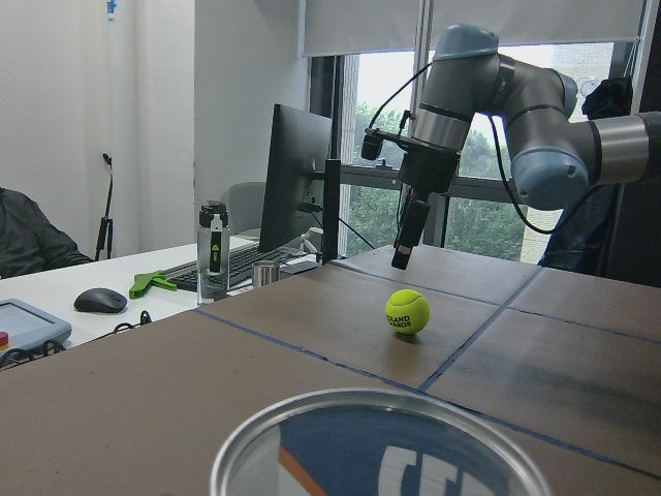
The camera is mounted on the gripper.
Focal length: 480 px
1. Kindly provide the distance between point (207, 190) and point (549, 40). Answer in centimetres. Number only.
177.3
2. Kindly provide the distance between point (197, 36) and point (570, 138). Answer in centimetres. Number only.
210.4
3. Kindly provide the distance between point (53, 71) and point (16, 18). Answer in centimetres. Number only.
26.6
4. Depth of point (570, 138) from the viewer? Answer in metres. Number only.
0.526
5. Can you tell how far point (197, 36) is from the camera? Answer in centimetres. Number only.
222.7
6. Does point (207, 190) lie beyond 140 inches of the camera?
No
